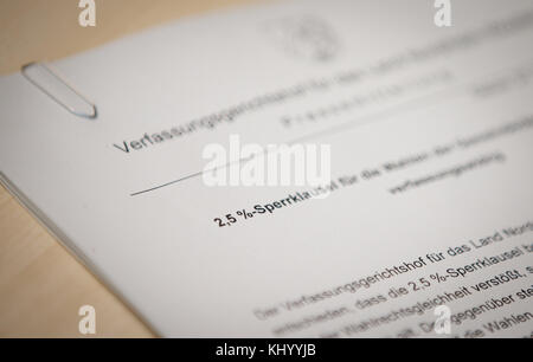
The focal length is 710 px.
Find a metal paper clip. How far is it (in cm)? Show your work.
Pixel: (58, 90)
Edge pixels: (24, 65), (96, 116)
Size in pixels = sqrt((96 - 24)^2 + (116 - 65)^2) = 88 px
Real size ≈ 2.4 cm
Depth = focal length * real size / size in pixels = 710 * 2.4 / 88 = 19.4 cm
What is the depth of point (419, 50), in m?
0.210
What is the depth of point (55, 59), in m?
0.199
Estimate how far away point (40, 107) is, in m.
0.189
